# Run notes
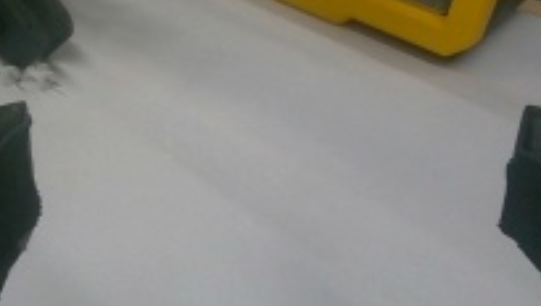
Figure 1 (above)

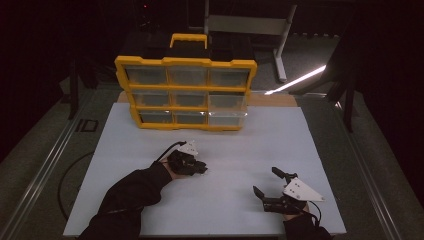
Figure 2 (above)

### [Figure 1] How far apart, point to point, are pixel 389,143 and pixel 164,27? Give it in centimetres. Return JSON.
{"value_cm": 14.2}

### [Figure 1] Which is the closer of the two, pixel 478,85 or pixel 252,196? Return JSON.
{"value": "pixel 252,196"}

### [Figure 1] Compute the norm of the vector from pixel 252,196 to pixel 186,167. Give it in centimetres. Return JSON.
{"value_cm": 2.9}

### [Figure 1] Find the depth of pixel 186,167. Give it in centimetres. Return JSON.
{"value_cm": 22.8}

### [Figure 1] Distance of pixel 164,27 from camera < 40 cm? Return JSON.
{"value": true}

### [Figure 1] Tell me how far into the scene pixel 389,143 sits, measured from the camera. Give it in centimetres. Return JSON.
{"value_cm": 26.2}

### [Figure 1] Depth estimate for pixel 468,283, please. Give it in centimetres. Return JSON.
{"value_cm": 20.4}

